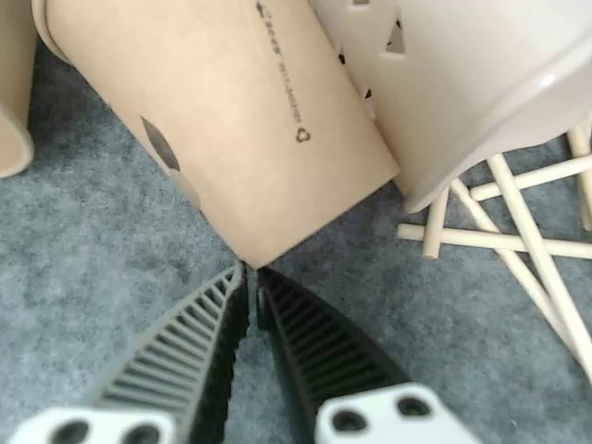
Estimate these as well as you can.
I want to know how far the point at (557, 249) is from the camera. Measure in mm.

151

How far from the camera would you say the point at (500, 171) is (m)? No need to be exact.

0.15

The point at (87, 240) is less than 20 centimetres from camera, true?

yes

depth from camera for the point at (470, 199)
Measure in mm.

158

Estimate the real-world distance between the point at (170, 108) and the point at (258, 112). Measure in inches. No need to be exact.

1

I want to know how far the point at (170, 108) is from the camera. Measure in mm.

106

